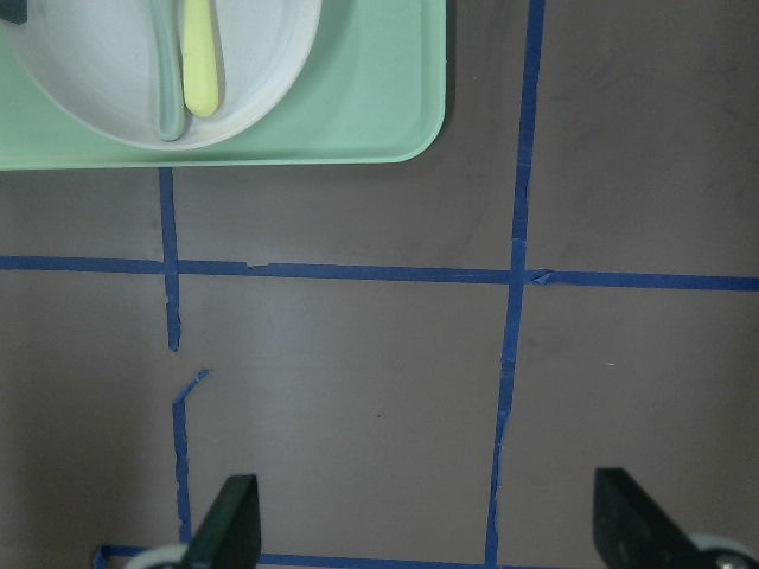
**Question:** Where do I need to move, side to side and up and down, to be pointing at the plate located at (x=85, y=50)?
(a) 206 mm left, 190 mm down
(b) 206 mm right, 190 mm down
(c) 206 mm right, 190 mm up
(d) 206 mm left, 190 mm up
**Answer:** d

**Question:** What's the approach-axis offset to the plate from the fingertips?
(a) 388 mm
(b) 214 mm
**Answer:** b

